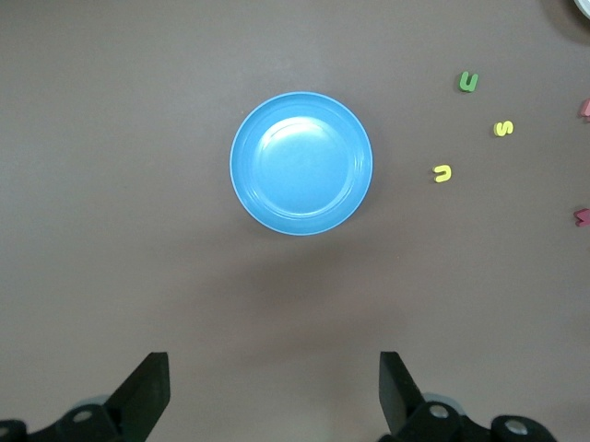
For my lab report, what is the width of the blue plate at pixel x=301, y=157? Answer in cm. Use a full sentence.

For the blue plate at pixel x=301, y=157, the width is 19.7 cm.

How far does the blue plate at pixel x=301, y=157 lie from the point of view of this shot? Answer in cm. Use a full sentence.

The camera's distance to the blue plate at pixel x=301, y=157 comes out to 50.9 cm.

